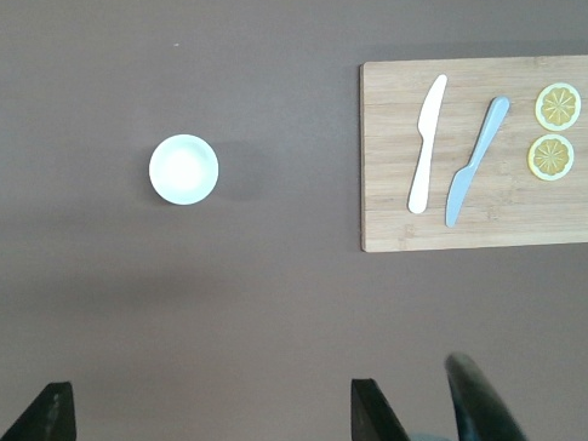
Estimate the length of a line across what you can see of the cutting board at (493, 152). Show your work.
Actual span ≈ 23.9 cm
Edge pixels: (490, 58), (496, 247)
Apparent span = sqrt((496 - 490)^2 + (247 - 58)^2) = 189 px
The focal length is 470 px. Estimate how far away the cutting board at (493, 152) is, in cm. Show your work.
Depth = focal length * actual span / apparent span = 470 * 23.9 / 189 = 59.4 cm
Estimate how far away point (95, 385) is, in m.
0.621
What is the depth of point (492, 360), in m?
0.631
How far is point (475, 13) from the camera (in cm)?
57.7
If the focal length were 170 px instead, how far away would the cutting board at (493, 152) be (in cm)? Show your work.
Depth = focal length * actual span / apparent span = 170 * 23.9 / 189 = 21.5 cm
